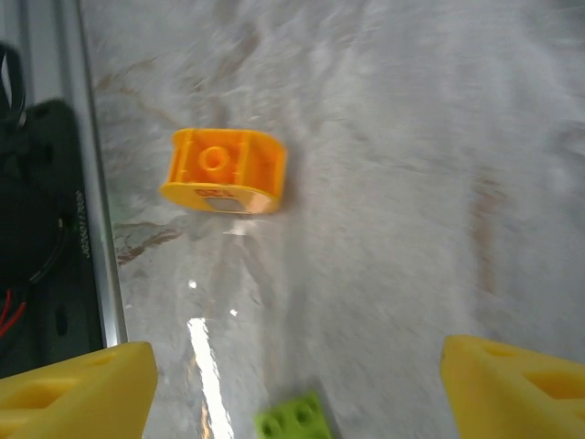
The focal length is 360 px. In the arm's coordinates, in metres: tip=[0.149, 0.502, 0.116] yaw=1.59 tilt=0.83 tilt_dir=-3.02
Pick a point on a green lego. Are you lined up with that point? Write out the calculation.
Green lego: pixel (296, 422)
Spot straight below the gripper: (318, 359)
Gap right in the picture ≈ -0.011 m
Gap up in the picture ≈ -0.027 m
Picture right, in the arm's axes = (cos(yaw), sin(yaw)) = (cos(1.59), sin(1.59)) = (-0.019, 1.000)
Picture up, in the arm's axes = (-sin(yaw), cos(yaw)) = (-1.000, -0.019)
Move = gap right * picture right + gap up * picture up = -0.011 * (-0.019, 1.000) + (-0.027) * (-1.000, -0.019) = (0.027, -0.010) m
Target = tip + move = (0.149, 0.502) + (0.027, -0.010) = (0.176, 0.492) m
Length of the move = sqrt(0.027^2 + (-0.010)^2) = 0.029 m
Lined up (within 0.02 m)? 0.029 >= 0.02, so no
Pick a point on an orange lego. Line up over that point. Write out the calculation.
Orange lego: pixel (224, 171)
Spot straight below the gripper: (318, 359)
Gap right in the picture ≈ -0.040 m
Gap up in the picture ≈ 0.086 m
Picture right, in the arm's axes = (cos(yaw), sin(yaw)) = (cos(1.59), sin(1.59)) = (-0.019, 1.000)
Picture up, in the arm's axes = (-sin(yaw), cos(yaw)) = (-1.000, -0.019)
Move = gap right * picture right + gap up * picture up = -0.040 * (-0.019, 1.000) + 0.086 * (-1.000, -0.019) = (-0.085, -0.042) m
Target = tip + move = (0.149, 0.502) + (-0.085, -0.042) = (0.064, 0.460) m
Length of the move = sqrt((-0.085)^2 + (-0.042)^2) = 0.095 m
Lined up before the move (within 0.02 m)? 0.095 >= 0.02, so no
